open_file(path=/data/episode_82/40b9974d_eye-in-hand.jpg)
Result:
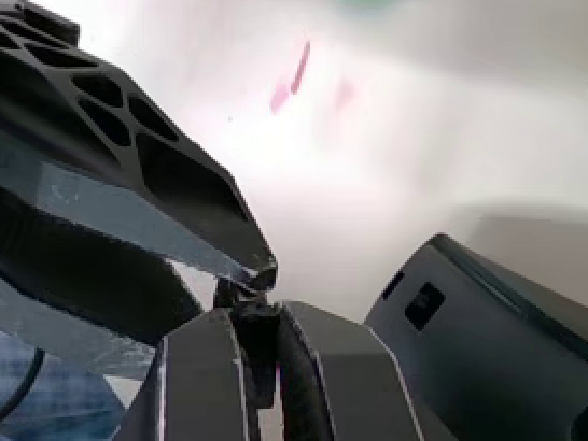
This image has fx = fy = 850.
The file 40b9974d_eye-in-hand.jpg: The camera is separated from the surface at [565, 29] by 17 cm.
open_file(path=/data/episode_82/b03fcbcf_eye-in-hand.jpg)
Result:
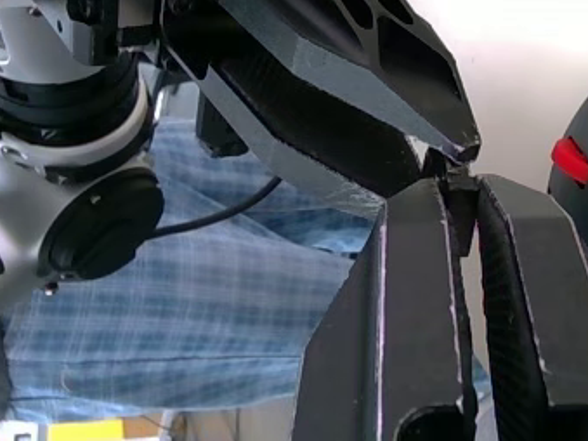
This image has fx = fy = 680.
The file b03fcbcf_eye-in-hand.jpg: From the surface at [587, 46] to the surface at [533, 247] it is 14 cm.
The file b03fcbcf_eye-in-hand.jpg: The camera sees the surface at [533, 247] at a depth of 7 cm.
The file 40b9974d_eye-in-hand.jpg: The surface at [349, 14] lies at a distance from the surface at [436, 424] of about 17 cm.
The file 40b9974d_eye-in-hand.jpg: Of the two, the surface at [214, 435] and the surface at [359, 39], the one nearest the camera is the surface at [214, 435].
